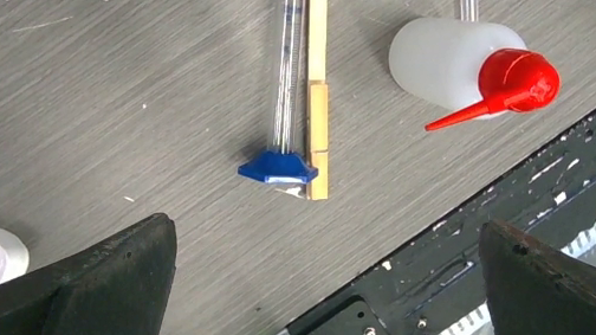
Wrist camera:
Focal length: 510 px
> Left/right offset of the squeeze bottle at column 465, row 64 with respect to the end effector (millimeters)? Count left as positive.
-78
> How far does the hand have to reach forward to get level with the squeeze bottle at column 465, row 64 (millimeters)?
151
